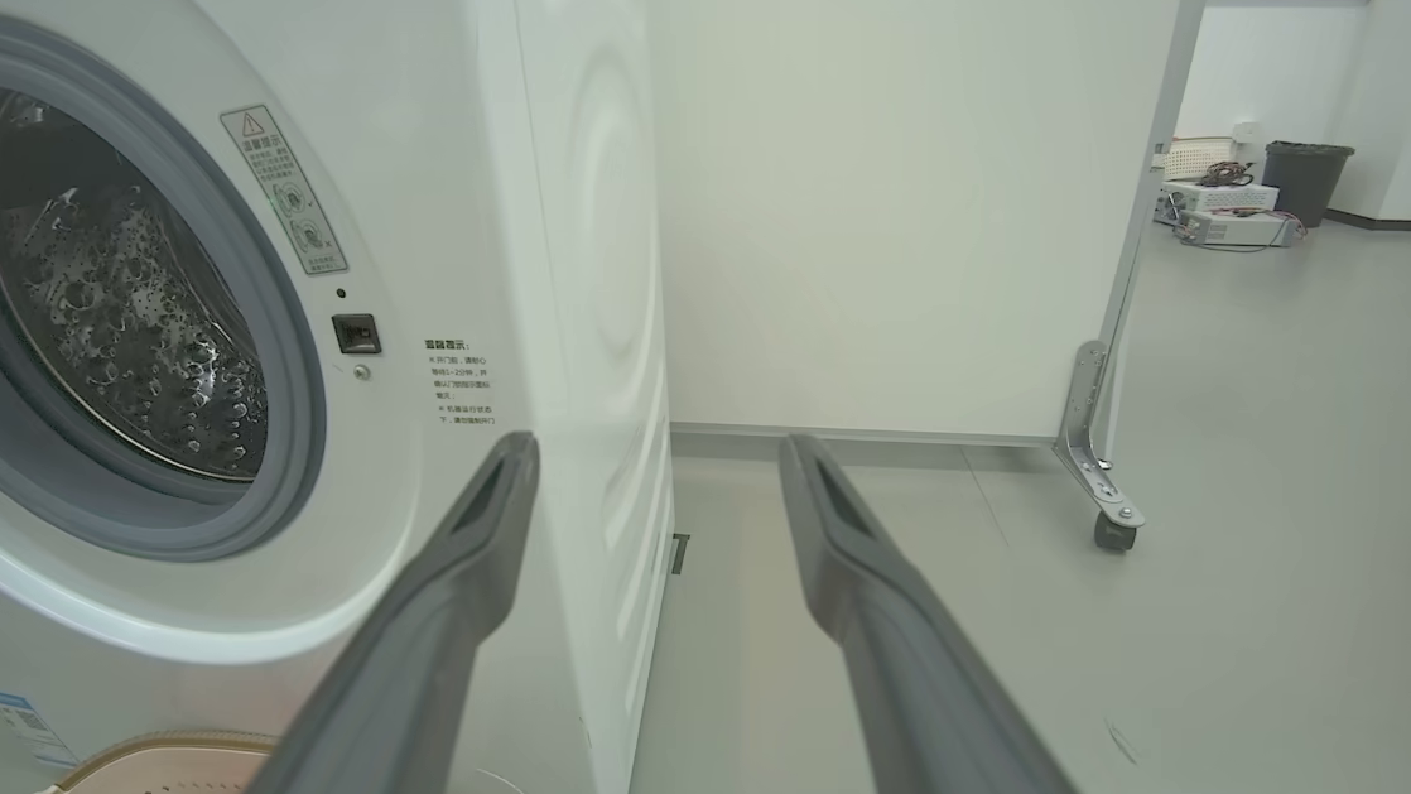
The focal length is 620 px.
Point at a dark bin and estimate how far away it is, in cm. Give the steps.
Position in the image: (1305, 178)
Edge pixels: (1299, 220), (1310, 144)
Size in pixels = sqrt((1310 - 1299)^2 + (220 - 144)^2) = 77 px
Actual size ≈ 26.5 cm
Distance from the camera = focal length * actual size / size in pixels = 620 * 26.5 / 77 = 213.4 cm
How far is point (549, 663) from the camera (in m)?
0.380
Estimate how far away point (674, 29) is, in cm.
73.3
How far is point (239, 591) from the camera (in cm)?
41.9
